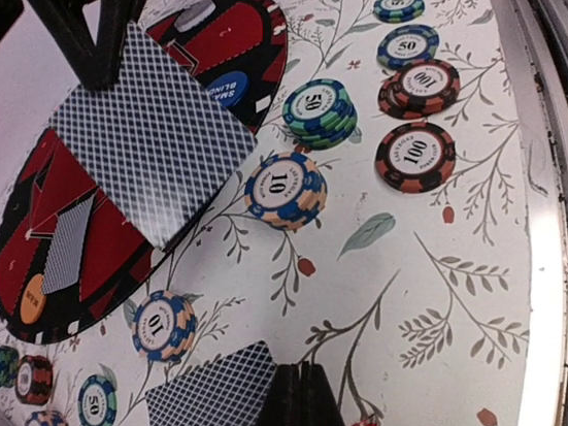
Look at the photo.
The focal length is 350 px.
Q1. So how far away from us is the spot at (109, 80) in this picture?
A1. It's about 132 mm away.

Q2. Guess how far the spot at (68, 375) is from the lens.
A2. Looks like 202 mm.

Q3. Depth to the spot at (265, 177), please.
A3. About 181 mm from the camera.

